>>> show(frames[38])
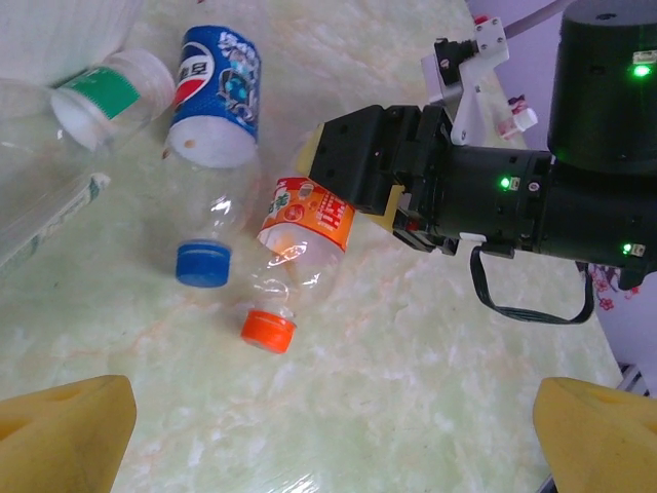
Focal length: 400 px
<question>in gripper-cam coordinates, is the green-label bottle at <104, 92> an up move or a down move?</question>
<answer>Up.</answer>
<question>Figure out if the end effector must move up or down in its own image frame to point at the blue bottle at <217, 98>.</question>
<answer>Up.</answer>
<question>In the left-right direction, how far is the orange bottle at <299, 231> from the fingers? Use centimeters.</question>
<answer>2.2 centimeters to the left.</answer>
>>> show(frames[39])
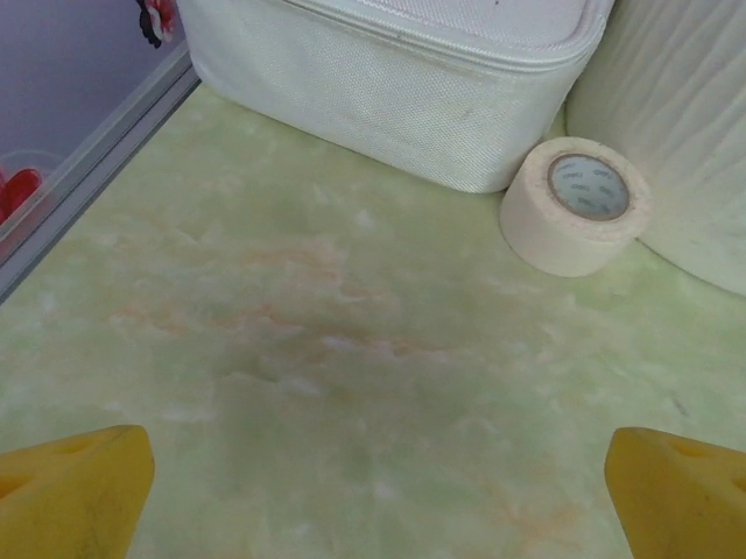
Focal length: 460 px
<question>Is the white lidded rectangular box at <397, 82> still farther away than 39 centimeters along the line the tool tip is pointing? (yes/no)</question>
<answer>No.</answer>
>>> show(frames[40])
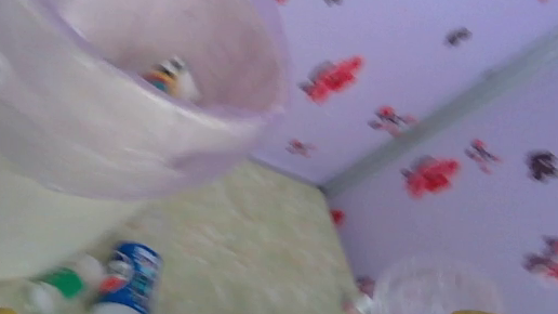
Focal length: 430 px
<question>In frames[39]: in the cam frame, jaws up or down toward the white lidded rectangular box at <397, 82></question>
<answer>Up.</answer>
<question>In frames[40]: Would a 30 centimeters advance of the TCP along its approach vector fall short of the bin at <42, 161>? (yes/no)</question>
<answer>No.</answer>
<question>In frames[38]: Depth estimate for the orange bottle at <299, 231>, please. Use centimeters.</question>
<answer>24.9 centimeters.</answer>
